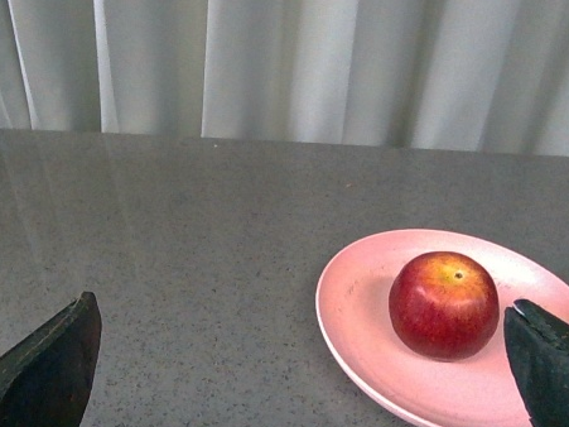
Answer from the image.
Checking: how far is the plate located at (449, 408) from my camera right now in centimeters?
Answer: 35.0 centimeters
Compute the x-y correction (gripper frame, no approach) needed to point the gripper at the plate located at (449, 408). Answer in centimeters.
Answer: right: 13.0 centimeters, then down: 22.7 centimeters
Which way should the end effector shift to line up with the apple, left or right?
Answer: right
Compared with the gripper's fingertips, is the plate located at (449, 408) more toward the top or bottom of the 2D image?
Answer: bottom
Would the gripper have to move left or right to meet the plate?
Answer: right
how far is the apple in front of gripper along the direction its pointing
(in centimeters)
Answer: 20.0 centimeters
